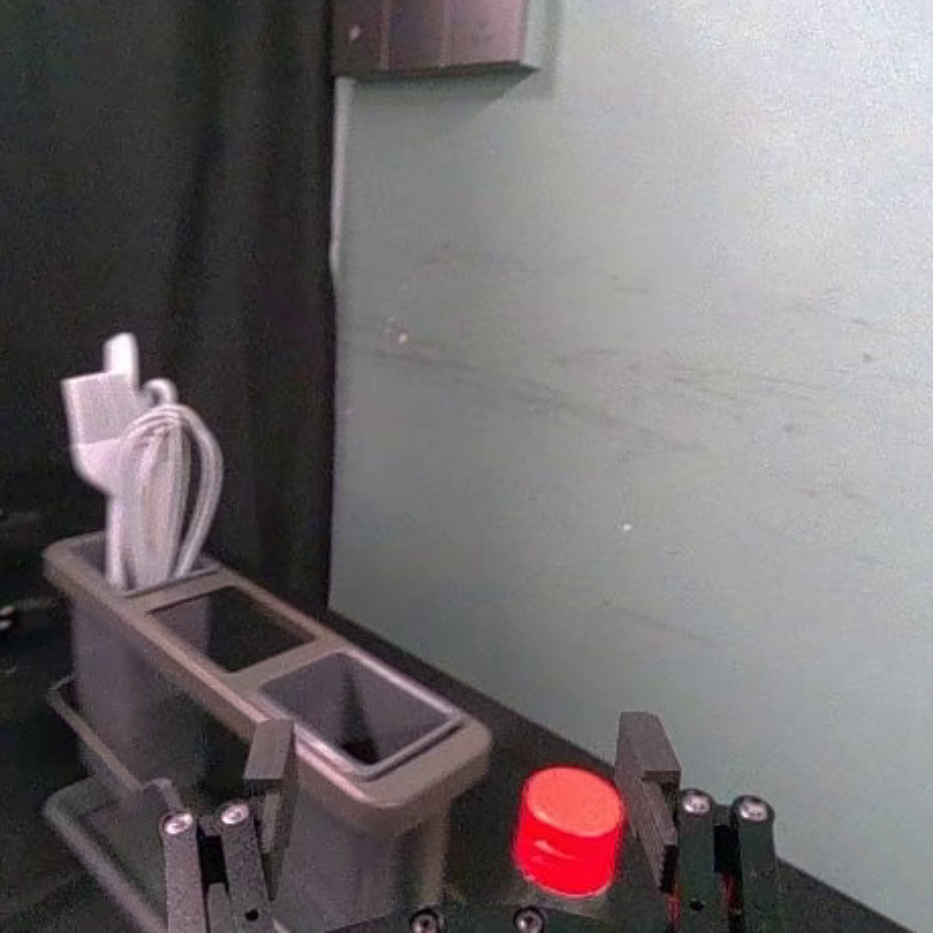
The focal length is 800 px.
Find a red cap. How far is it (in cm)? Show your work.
Position in the image: (572, 810)
Edges: (517, 823), (619, 839)
Apparent size = √((619 − 517)² + (839 − 823)²) = 103 px
Physical size ≈ 2.9 cm
Distance from the camera = focal length × physical size / apparent size = 800 × 2.9 / 103 = 22.5 cm
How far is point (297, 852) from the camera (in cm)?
29.2
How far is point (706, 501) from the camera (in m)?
0.758
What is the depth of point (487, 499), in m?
0.932
